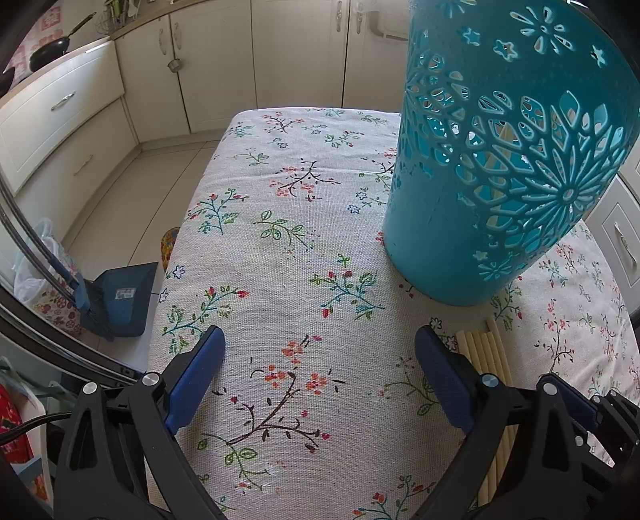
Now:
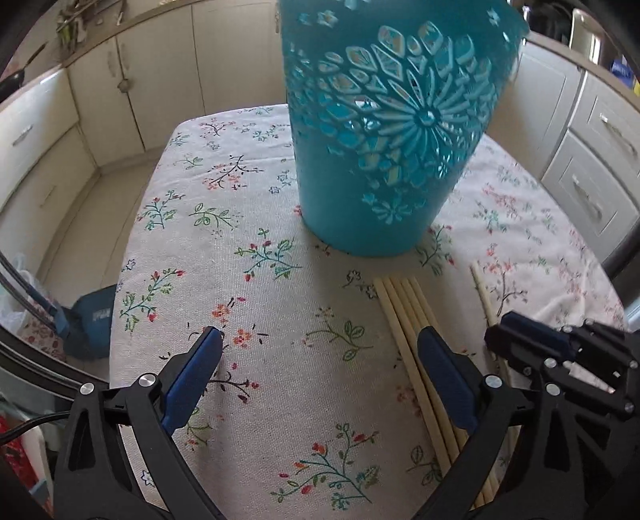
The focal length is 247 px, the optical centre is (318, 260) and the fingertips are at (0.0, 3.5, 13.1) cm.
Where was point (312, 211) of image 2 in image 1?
[404, 247]
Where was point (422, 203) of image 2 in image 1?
[522, 265]
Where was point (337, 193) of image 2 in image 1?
[449, 242]
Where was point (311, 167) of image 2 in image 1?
[423, 205]
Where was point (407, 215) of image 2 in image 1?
[505, 274]
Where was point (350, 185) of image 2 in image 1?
[466, 237]
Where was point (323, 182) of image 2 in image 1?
[433, 225]
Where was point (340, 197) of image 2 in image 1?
[451, 246]
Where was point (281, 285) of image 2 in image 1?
[362, 327]
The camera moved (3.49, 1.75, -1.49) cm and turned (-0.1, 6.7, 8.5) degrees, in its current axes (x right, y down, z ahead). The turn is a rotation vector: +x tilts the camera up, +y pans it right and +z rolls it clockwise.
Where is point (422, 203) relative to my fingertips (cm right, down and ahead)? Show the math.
In image 1: (522, 265)
Lens distortion: too large to triangulate
Depth by eye ≈ 11.7 cm
Right of the camera ≈ 5.3 cm
Down from the camera ≈ -2.9 cm
From the fingertips = (right, down, depth) − fingertips = (5.3, -2.9, 11.7) − (0.0, 3.5, 13.1) = (5.3, -6.4, -1.4) cm
Would closing now pinch that exact spot? no
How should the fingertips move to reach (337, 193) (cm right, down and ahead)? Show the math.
In image 1: (449, 242)
Lens distortion: too large to triangulate
Depth by eye ≈ 12.1 cm
Right of the camera = (x − centre x) × depth ÷ focal length = (337 − 318) × 12.1 ÷ 247 = 0.9 cm
Down from the camera = (y − centre y) × depth ÷ focal length = (193 − 260) × 12.1 ÷ 247 = -3.3 cm
From the fingertips = (right, down, depth) − fingertips = (0.9, -3.3, 12.1) − (0.0, 3.5, 13.1) = (0.9, -6.8, -1.0) cm
Would closing now pinch that exact spot? no
